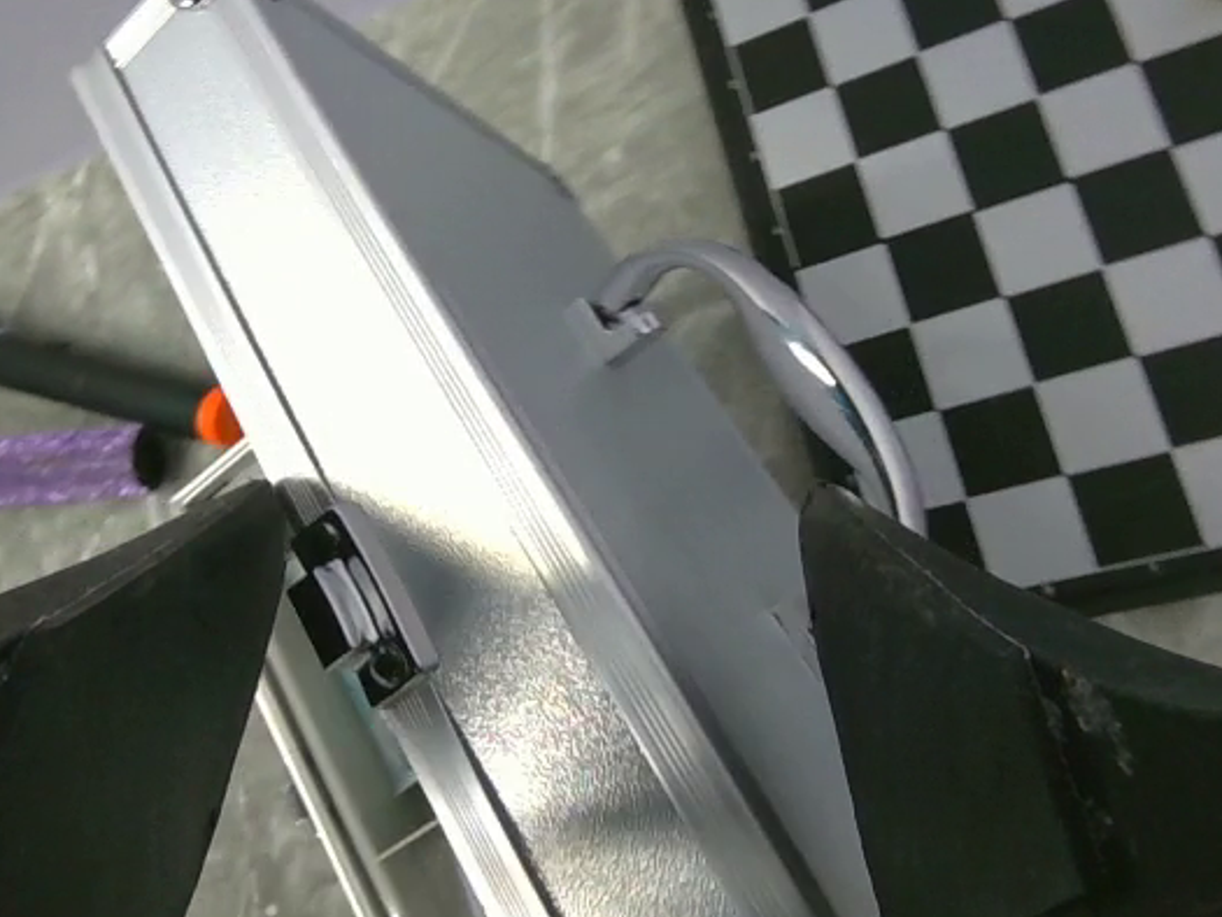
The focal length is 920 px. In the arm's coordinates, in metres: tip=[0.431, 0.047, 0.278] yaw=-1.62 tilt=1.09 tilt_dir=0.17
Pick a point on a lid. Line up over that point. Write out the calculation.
Lid: pixel (513, 536)
Where the gripper would land: (541, 503)
Error right in the image: about 0.002 m
Error up in the image: about -0.006 m
Image right, in the arm's axes = (cos(yaw), sin(yaw)) = (cos(-1.62), sin(-1.62)) = (-0.049, -0.999)
Image up, in the arm's axes = (-sin(yaw), cos(yaw)) = (0.999, -0.049)
Move = error right * image right + error up * image up = 0.002 * (-0.049, -0.999) + (-0.006) * (0.999, -0.049) = (-0.006, -0.002) m
Goal = tip + move = (0.431, 0.047) + (-0.006, -0.002) = (0.425, 0.045) m
Distance to move = sqrt((-0.006)^2 + (-0.002)^2) = 0.006 m
Lined up before moving (within 0.02 m)? 0.006 < 0.02, so yes
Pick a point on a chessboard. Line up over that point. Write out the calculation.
Chessboard: pixel (1022, 140)
Where the gripper would land: (541, 503)
Error right in the image: about 0.095 m
Error up in the image: about 0.150 m
Image right, in the arm's axes = (cos(yaw), sin(yaw)) = (cos(-1.62), sin(-1.62)) = (-0.049, -0.999)
Image up, in the arm's axes = (-sin(yaw), cos(yaw)) = (0.999, -0.049)
Move = error right * image right + error up * image up = 0.095 * (-0.049, -0.999) + 0.150 * (0.999, -0.049) = (0.145, -0.102) m
Goal = tip + move = (0.431, 0.047) + (0.145, -0.102) = (0.576, -0.055) m
Distance to move = sqrt(0.145^2 + (-0.102)^2) = 0.177 m
Lined up before moving (within 0.02 m)? 0.177 >= 0.02, so no
